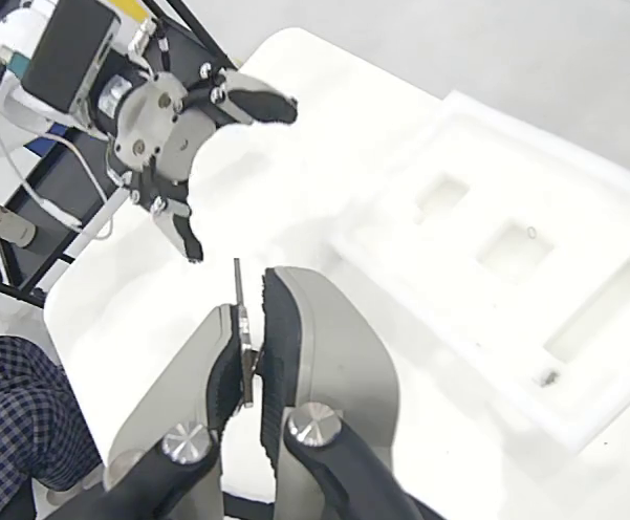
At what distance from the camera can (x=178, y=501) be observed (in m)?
0.07

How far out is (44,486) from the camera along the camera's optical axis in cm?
97.9

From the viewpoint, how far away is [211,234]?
2.215ft

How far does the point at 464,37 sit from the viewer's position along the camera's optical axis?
1.44 m

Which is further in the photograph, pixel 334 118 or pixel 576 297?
pixel 334 118

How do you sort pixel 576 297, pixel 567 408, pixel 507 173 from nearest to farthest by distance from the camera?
pixel 567 408, pixel 576 297, pixel 507 173

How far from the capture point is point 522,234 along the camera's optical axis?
1.512 feet

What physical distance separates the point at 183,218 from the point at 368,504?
330 millimetres

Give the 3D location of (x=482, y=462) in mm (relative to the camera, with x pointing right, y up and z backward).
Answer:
(142, -174, -423)

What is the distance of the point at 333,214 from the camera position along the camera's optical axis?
59.6 cm

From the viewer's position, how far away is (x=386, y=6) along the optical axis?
5.358ft

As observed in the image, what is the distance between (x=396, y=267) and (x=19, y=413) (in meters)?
0.78

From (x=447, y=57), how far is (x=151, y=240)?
1.07 metres

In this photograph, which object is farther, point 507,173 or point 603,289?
point 507,173

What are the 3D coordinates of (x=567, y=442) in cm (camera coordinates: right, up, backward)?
(18.5, -13.5, -36.7)

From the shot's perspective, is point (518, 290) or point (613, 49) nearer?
point (518, 290)

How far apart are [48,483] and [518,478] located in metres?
0.92

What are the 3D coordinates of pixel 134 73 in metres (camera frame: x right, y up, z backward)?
(-0.141, 0.143, -0.384)

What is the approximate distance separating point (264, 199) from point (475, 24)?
1091mm

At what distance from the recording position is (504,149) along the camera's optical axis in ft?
1.62

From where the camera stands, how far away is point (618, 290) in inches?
15.98

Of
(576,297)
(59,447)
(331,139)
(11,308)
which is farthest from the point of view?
(11,308)

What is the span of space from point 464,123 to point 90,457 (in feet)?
3.25
